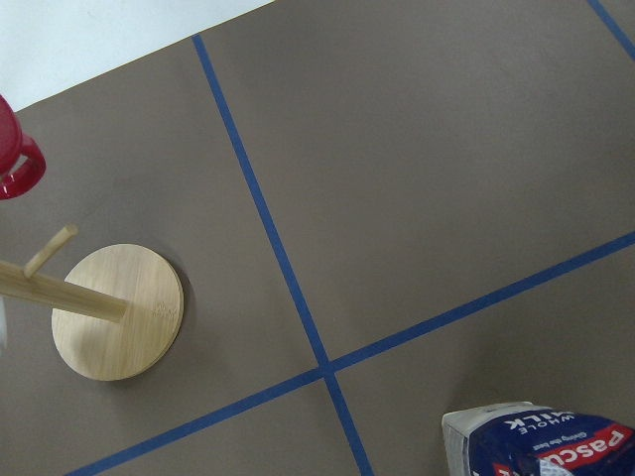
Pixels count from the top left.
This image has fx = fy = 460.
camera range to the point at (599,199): 42.0 cm
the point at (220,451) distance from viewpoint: 39.7 cm
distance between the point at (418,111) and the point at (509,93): 9.2 cm
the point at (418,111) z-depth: 46.7 cm
